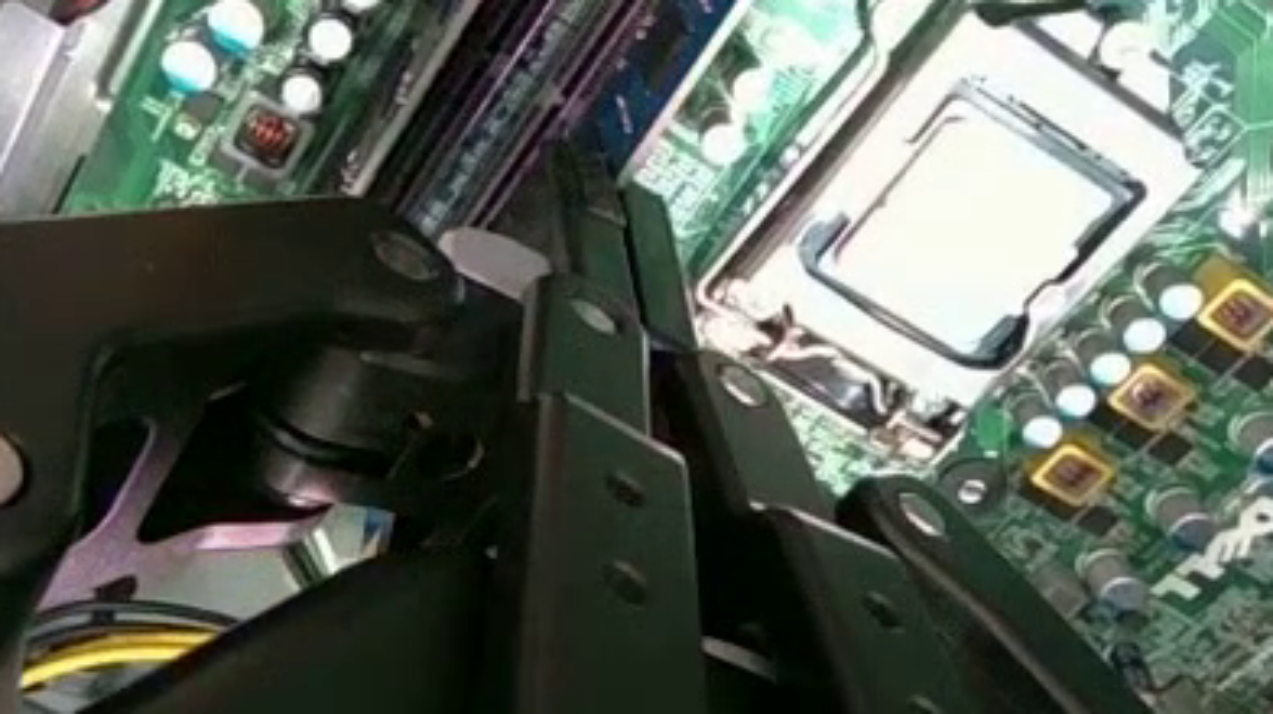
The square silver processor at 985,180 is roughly 6.0cm across.
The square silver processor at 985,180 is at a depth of 18.8cm.
